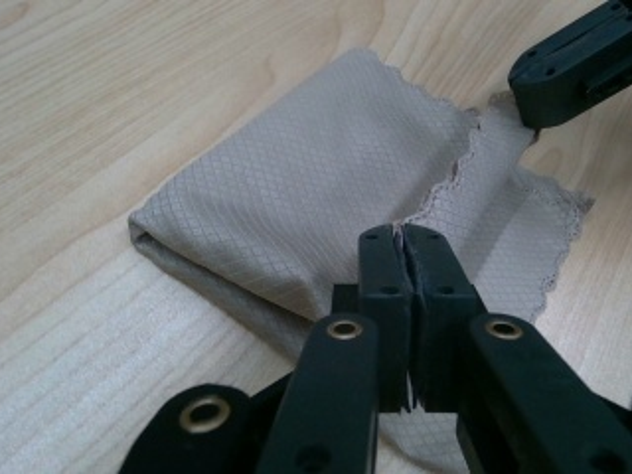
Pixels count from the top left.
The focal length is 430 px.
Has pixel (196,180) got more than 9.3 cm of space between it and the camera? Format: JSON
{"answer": true}
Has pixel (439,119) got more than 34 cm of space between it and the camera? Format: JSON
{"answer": false}
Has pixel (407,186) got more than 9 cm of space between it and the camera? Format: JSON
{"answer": true}
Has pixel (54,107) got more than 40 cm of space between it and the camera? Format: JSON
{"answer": false}
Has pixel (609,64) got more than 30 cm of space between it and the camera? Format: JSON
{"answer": false}
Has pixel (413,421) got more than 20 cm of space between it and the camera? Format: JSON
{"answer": false}
